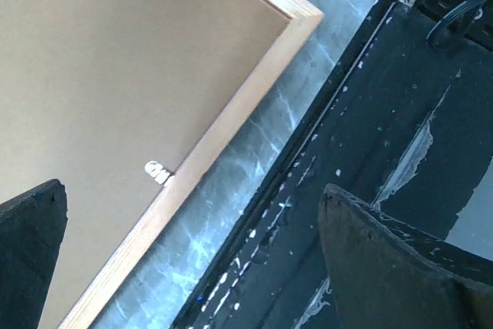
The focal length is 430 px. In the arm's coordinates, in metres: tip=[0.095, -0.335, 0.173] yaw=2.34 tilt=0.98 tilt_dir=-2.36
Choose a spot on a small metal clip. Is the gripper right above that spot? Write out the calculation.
Small metal clip: pixel (156, 171)
Spot straight below the gripper: (204, 185)
Error right in the image ≈ -0.034 m
Error up in the image ≈ 0.009 m
Image right, in the arm's axes = (cos(yaw), sin(yaw)) = (cos(2.34), sin(2.34)) = (-0.696, 0.718)
Image up, in the arm's axes = (-sin(yaw), cos(yaw)) = (-0.718, -0.696)
Move = error right · image right + error up · image up = -0.034 · (-0.696, 0.718) + 0.009 · (-0.718, -0.696) = (0.017, -0.031) m
New position = tip + move = (0.095, -0.335) + (0.017, -0.031) = (0.112, -0.366) m
Length of the move = √(0.017² + (-0.031)²) = 0.035 m
Lined up (within 0.02 m)? 0.035 ≥ 0.02, so no
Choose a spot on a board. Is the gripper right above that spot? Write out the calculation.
Board: pixel (24, 51)
Spot straight below the gripper: (204, 185)
Error right in the image ≈ -0.134 m
Error up in the image ≈ 0.096 m
Image right, in the arm's axes = (cos(yaw), sin(yaw)) = (cos(2.34), sin(2.34)) = (-0.696, 0.718)
Image up, in the arm's axes = (-sin(yaw), cos(yaw)) = (-0.718, -0.696)
Move = error right · image right + error up · image up = -0.134 · (-0.696, 0.718) + 0.096 · (-0.718, -0.696) = (0.024, -0.163) m
New position = tip + move = (0.095, -0.335) + (0.024, -0.163) = (0.119, -0.498) m
Length of the move = √(0.024² + (-0.163)²) = 0.165 m
Lined up (within 0.02 m)? 0.165 ≥ 0.02, so no
